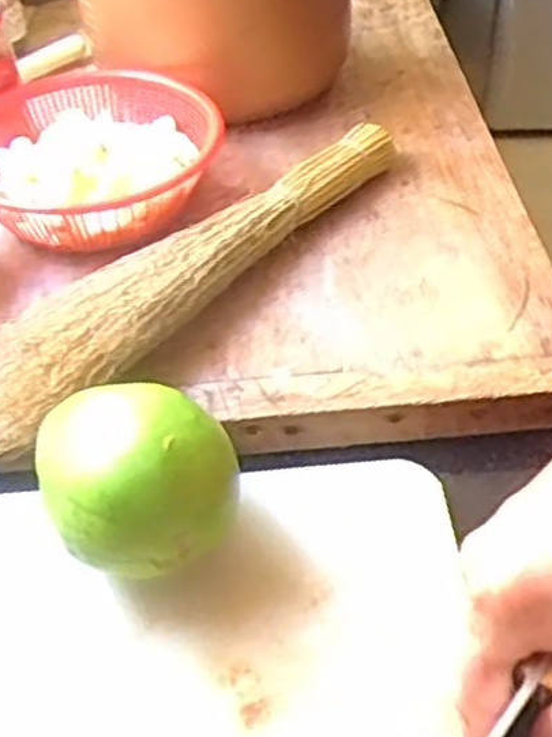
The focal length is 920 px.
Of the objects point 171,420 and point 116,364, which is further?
point 116,364

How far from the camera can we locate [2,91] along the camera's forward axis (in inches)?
26.11

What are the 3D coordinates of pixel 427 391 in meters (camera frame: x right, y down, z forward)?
(0.083, 0.013, 0.502)

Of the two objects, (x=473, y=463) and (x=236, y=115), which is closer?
(x=473, y=463)

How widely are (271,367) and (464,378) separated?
0.11 m

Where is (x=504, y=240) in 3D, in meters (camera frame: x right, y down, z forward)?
(0.152, -0.085, 0.597)

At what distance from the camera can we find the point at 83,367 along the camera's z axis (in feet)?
1.57

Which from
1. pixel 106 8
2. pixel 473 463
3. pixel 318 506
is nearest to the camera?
pixel 318 506

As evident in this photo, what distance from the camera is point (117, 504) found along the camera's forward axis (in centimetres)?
39.9

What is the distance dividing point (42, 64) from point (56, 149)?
0.20 meters

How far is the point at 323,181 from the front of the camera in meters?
0.61

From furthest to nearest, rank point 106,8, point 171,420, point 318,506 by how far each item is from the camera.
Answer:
1. point 106,8
2. point 318,506
3. point 171,420

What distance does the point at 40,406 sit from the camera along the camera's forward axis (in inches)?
18.52

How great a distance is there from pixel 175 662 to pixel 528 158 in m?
1.79

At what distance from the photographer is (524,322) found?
0.53 metres

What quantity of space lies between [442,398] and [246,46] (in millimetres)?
324

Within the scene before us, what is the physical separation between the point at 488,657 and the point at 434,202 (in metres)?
0.40

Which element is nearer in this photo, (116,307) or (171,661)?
(171,661)

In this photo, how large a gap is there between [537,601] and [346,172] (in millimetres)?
404

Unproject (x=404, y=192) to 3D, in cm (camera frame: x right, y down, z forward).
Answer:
(9.1, -12.6, 64.3)

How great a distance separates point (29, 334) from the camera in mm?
507

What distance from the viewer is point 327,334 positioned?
0.54 metres

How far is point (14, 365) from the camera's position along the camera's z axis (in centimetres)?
49.1
